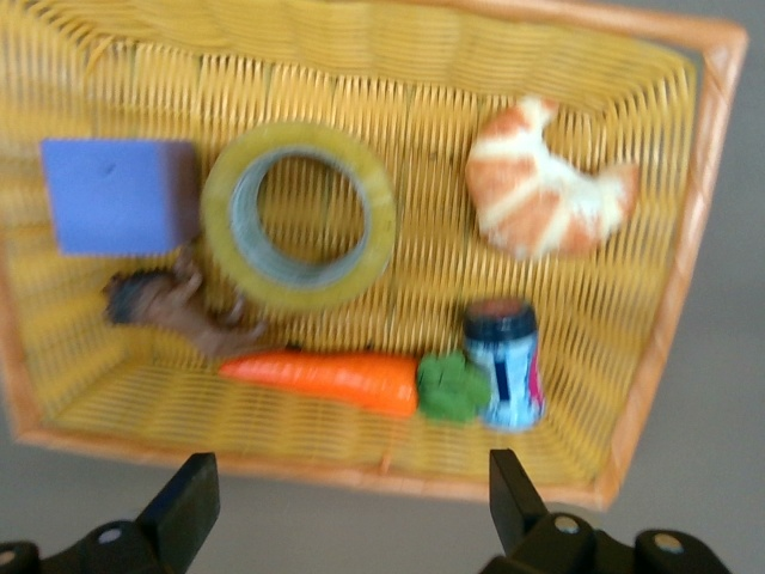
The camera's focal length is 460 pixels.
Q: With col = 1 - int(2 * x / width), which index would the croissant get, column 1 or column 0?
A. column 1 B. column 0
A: B.
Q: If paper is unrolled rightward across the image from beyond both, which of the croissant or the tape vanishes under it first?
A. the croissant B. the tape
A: B.
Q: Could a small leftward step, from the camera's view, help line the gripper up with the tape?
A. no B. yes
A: B.
